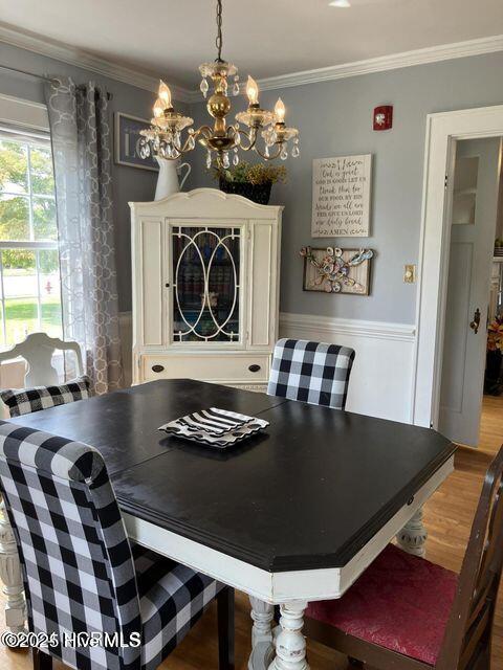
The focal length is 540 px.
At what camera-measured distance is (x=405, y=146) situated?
324 cm

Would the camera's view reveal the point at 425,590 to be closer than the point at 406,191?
Yes

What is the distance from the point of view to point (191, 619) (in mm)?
1412

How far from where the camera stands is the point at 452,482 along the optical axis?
3150mm

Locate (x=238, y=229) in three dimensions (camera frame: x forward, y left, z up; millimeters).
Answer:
(3371, 82, 661)

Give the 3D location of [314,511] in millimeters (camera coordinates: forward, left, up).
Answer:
(1264, -149, -416)

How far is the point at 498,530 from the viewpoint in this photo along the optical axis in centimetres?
126

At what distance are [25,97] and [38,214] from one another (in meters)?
0.64

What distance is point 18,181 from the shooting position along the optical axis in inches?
122

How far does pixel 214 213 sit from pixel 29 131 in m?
1.13

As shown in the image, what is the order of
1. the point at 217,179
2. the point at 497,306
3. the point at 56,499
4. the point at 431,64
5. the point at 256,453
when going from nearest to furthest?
the point at 56,499 → the point at 256,453 → the point at 431,64 → the point at 217,179 → the point at 497,306

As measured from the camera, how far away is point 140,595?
4.39ft

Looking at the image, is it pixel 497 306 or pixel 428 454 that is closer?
pixel 428 454

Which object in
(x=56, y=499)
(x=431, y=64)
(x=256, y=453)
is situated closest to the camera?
(x=56, y=499)

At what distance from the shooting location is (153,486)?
1.38m

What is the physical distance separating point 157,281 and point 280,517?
232 cm

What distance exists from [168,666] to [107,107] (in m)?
3.08

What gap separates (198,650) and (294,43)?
2942 mm

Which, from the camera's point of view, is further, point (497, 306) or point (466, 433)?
point (497, 306)

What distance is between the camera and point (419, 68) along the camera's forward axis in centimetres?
312

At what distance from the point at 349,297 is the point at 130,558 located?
2618 millimetres

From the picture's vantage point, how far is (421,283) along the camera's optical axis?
10.6 feet

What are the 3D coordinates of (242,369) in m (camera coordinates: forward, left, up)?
(3.46, 0.06, -0.22)
